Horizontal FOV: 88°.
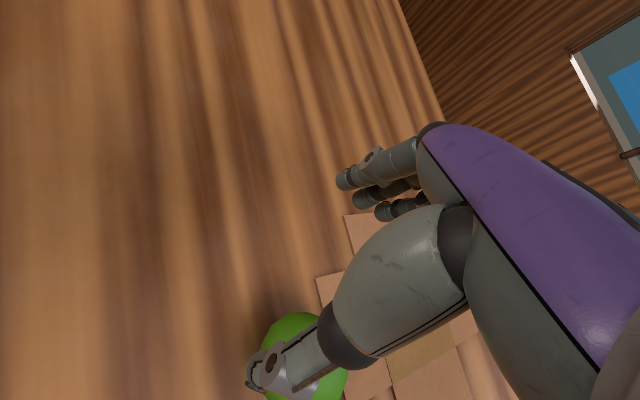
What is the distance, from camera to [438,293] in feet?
0.26

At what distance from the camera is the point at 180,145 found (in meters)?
0.25

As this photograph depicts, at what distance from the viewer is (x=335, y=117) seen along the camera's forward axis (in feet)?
1.19

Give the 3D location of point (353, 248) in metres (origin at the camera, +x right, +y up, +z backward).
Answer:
(0.031, -0.045, -0.307)

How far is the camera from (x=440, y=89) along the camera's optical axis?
2255 mm

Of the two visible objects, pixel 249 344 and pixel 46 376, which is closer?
pixel 46 376

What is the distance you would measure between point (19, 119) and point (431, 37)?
2.54m

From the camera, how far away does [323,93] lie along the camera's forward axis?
366 mm

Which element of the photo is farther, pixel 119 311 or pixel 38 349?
pixel 119 311

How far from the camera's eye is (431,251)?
0.256 ft

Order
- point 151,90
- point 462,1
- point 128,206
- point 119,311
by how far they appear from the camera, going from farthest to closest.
point 462,1, point 151,90, point 128,206, point 119,311

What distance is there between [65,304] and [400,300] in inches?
7.31

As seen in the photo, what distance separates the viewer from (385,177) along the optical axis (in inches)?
6.23

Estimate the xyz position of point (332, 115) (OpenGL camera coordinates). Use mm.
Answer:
(14, 93, -362)

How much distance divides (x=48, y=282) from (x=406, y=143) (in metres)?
0.20

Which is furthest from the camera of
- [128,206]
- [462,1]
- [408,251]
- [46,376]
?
[462,1]

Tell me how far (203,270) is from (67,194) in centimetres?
9.2

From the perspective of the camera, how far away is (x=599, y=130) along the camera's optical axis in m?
1.61

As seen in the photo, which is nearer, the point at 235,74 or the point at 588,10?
the point at 235,74

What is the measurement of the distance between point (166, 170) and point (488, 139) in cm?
21.0

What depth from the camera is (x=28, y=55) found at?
8.25 inches

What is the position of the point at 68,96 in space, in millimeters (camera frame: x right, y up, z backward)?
(-163, 67, -215)

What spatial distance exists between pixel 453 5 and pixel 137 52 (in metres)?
2.44
